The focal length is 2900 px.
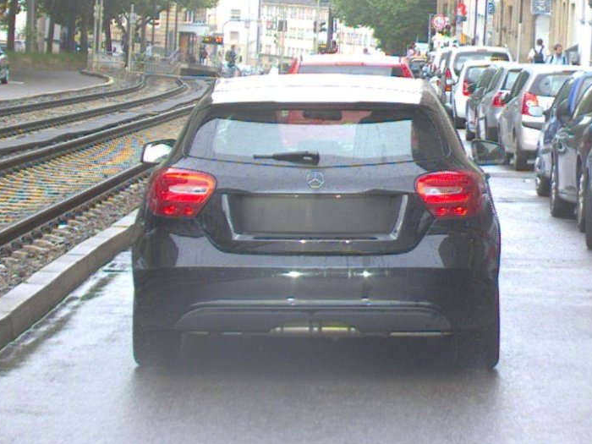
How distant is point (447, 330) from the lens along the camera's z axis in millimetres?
13168

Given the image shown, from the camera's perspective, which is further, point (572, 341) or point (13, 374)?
point (572, 341)

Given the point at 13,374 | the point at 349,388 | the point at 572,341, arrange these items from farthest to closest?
1. the point at 572,341
2. the point at 13,374
3. the point at 349,388

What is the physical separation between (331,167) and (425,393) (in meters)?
1.11

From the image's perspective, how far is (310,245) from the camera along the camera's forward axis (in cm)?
1323

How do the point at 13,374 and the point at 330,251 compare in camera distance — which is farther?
the point at 13,374

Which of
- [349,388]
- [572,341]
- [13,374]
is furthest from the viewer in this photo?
[572,341]

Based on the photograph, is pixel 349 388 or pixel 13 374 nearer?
pixel 349 388

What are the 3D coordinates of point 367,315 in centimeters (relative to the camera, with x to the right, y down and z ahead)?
(32, 42, 1314)

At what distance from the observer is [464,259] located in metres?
13.2

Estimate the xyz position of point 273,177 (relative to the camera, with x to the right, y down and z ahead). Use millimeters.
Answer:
(-103, -202, 13240)

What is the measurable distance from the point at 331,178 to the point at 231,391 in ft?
3.64

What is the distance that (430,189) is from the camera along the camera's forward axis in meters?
13.2

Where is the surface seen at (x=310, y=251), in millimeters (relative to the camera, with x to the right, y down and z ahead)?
(66, 134, 13159)

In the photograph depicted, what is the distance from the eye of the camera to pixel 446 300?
43.0 feet

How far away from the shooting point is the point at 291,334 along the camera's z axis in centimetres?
1315

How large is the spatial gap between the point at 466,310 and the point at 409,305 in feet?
0.85

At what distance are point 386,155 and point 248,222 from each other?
2.30 feet

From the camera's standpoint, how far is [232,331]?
1317cm

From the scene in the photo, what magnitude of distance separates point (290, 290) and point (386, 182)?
0.66 m

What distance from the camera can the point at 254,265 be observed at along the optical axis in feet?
43.4

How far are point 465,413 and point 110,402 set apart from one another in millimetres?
1586

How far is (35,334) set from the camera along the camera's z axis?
15.1 m
